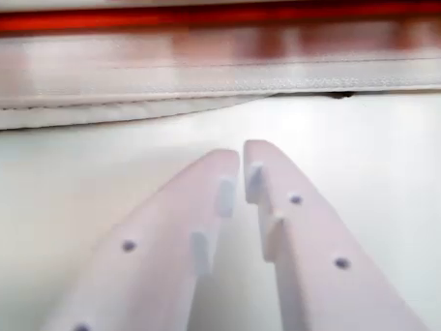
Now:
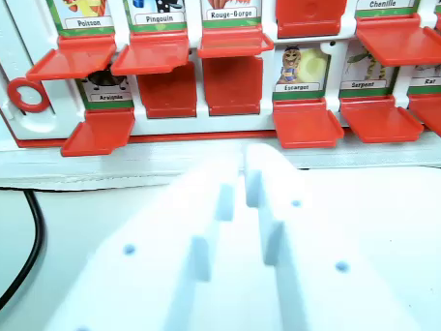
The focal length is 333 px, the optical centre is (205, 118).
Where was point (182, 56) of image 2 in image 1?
out of view
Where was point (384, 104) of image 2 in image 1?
out of view
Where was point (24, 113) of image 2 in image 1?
out of view
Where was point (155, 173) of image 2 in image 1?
[43, 101]
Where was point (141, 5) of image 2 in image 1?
out of view
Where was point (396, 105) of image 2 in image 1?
out of view
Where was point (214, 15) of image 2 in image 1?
out of view
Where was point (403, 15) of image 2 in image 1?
out of view
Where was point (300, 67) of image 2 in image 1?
out of view
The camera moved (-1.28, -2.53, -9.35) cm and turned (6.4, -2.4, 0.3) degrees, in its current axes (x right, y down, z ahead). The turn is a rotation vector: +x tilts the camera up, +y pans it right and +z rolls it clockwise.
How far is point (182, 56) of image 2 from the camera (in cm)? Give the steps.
Match in image 1: out of view, so can't triangulate
Depth ≈ 13.1 cm
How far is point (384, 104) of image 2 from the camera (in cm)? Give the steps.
Match in image 1: out of view, so can't triangulate
Depth ≈ 16.4 cm
